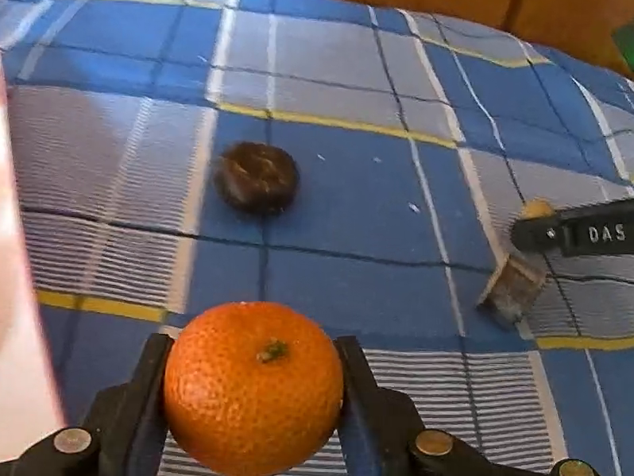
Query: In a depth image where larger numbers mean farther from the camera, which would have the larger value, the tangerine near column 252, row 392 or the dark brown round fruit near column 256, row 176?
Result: the dark brown round fruit
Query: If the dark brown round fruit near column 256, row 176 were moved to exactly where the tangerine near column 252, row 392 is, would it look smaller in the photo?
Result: no
